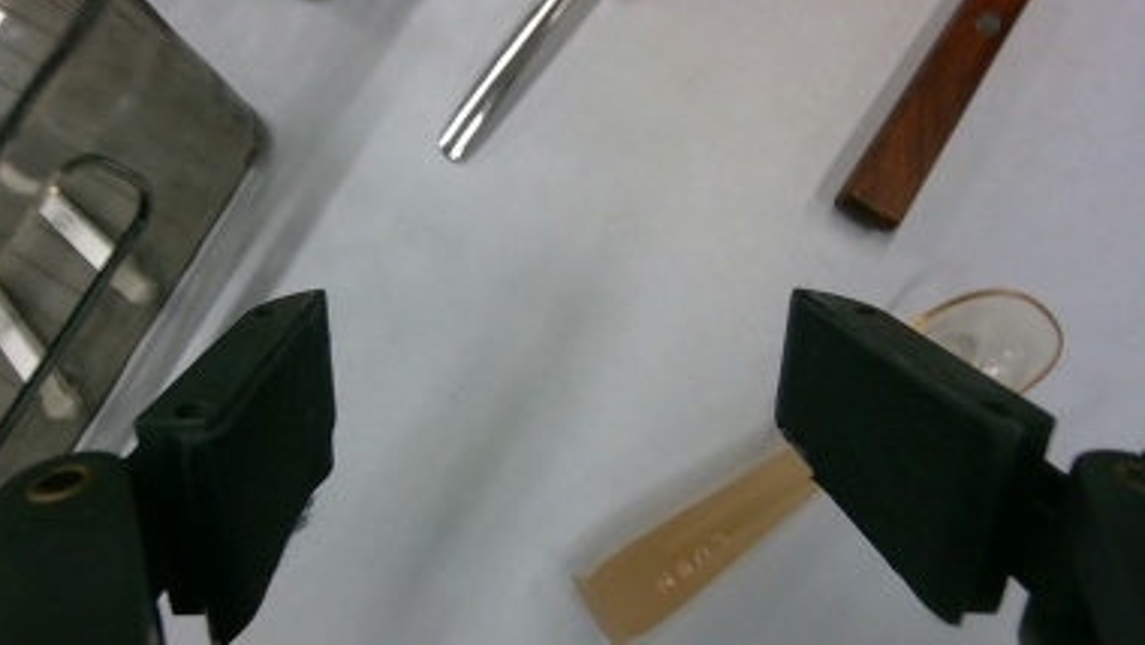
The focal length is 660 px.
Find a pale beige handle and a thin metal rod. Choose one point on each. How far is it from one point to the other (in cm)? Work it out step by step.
Pale beige handle: pixel (658, 571), depth: about 15.6 cm
Thin metal rod: pixel (480, 103), depth: about 18.9 cm
Gap across the image: about 12.9 cm
Depth gap = 18.9 - 15.6 = 3.3 cm
Total distance = sqrt(gap across the image^2 + depth gap^2) = sqrt(12.9^2 + 3.3^2) = 13.3 cm
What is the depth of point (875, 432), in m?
0.08
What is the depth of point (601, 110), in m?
0.19
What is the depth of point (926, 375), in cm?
7.2
